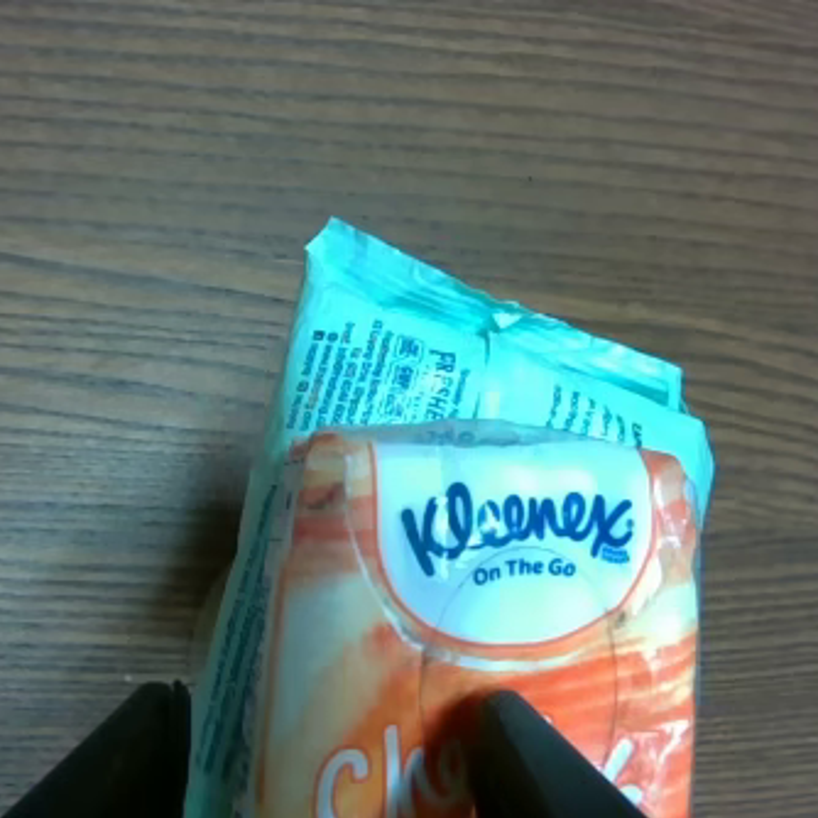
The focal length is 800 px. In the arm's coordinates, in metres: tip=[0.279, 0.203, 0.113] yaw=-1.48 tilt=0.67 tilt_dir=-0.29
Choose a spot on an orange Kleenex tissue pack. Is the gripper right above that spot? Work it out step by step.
Orange Kleenex tissue pack: pixel (481, 476)
Where the gripper would land: (334, 729)
Gap right in the picture ≈ 0.015 m
Gap up in the picture ≈ 0.030 m
Picture right, in the arm's axes = (cos(yaw), sin(yaw)) = (cos(-1.48), sin(-1.48)) = (0.091, -0.996)
Picture up, in the arm's axes = (-sin(yaw), cos(yaw)) = (0.996, 0.091)
Move = gap right × picture right + gap up × picture up = 0.015 × (0.091, -0.996) + 0.030 × (0.996, 0.091) = (0.031, -0.012) m
Goal = tip + move = (0.279, 0.203) + (0.031, -0.012) = (0.310, 0.191) m
Distance to move = √(0.031² + (-0.012)²) = 0.033 m
Lined up (within 0.02 m)? 0.033 ≥ 0.02, so no
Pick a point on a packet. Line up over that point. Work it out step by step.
Packet: pixel (410, 353)
Where the gripper would land: (334, 729)
Gap right in the picture ≈ 0.016 m
Gap up in the picture ≈ 0.053 m
Picture right, in the arm's axes = (cos(yaw), sin(yaw)) = (cos(-1.48), sin(-1.48)) = (0.091, -0.996)
Picture up, in the arm's axes = (-sin(yaw), cos(yaw)) = (0.996, 0.091)
Move = gap right × picture right + gap up × picture up = 0.016 × (0.091, -0.996) + 0.053 × (0.996, 0.091) = (0.054, -0.011) m
Goal = tip + move = (0.279, 0.203) + (0.054, -0.011) = (0.333, 0.192) m
Distance to move = √(0.054² + (-0.011)²) = 0.055 m
Lined up to begin with (within 0.02 m)? 0.055 ≥ 0.02, so no
